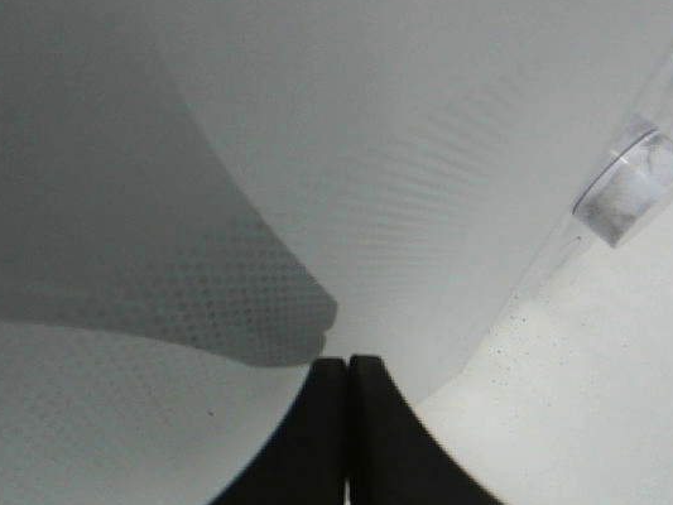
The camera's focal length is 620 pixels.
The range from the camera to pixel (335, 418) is 9.2 centimetres.
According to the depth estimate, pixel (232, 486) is 7.6 centimetres from the camera.
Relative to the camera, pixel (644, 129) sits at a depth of 21.8 centimetres.
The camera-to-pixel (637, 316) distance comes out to 31.5 centimetres.
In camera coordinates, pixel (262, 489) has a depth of 7.4 centimetres.
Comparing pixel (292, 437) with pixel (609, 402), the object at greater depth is pixel (609, 402).
